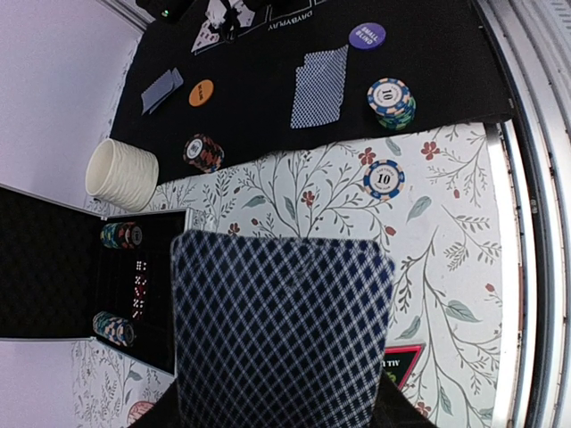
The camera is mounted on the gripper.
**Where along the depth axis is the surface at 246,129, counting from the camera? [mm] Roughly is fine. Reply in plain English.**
Approximately 371 mm.

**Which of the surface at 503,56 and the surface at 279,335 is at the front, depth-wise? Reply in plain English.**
The surface at 279,335 is closer.

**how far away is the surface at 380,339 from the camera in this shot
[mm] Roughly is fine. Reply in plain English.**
Maybe 60 mm.

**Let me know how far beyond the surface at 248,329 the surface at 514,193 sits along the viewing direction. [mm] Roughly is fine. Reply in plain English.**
170 mm, approximately.

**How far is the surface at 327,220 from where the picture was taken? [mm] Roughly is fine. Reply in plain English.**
Roughly 295 mm from the viewpoint.

